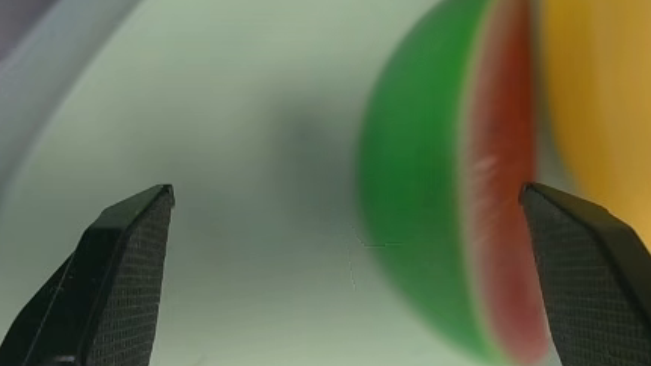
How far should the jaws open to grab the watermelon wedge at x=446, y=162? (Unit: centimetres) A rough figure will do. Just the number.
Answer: 6
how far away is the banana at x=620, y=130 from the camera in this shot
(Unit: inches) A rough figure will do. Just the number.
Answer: 7
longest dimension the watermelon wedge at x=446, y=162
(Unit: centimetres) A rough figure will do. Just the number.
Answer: 12
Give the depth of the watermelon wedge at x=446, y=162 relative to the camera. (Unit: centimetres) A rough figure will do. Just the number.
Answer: 19
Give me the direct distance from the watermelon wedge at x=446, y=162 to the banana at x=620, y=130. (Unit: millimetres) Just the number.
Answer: 52
